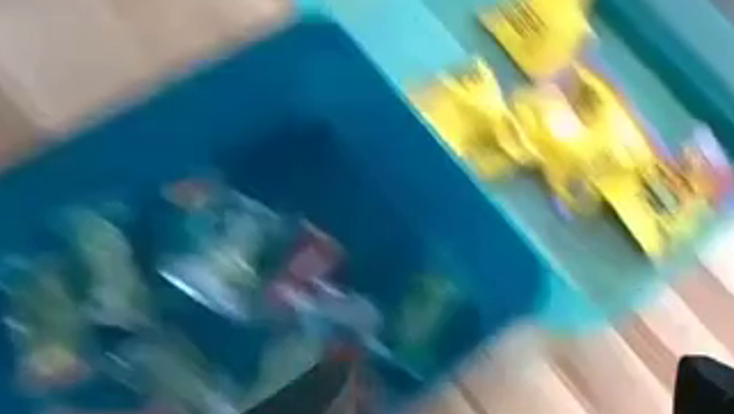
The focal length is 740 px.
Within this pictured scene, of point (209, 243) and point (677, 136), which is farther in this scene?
point (677, 136)

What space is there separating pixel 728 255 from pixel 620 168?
3.35 inches

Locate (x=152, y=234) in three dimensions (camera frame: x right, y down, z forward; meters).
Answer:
(-0.105, 0.014, 0.382)

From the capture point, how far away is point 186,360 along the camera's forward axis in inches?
13.63

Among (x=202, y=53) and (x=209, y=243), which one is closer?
(x=209, y=243)

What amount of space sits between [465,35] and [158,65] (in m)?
0.18

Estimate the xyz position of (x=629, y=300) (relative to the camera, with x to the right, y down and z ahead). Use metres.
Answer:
(0.145, 0.051, 0.393)

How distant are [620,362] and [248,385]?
7.55 inches

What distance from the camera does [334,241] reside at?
384mm

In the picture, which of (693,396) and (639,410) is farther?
(639,410)

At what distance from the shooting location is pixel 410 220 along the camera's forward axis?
398 mm

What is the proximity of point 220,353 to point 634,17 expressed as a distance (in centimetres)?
31.7

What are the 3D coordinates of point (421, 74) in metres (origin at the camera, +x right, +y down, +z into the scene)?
(0.034, -0.078, 0.448)

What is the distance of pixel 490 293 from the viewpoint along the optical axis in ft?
1.21

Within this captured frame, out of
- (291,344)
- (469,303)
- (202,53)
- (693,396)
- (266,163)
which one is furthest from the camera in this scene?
(202,53)

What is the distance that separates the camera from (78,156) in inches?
13.78

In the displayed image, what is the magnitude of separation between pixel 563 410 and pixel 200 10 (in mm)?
307

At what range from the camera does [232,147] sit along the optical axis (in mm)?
412

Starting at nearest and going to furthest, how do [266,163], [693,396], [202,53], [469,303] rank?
[693,396] → [469,303] → [266,163] → [202,53]

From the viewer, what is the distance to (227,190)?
0.39 meters

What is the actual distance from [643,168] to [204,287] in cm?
24.3

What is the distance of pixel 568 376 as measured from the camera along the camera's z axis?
0.37 metres

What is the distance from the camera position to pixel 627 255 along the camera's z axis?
1.330 feet
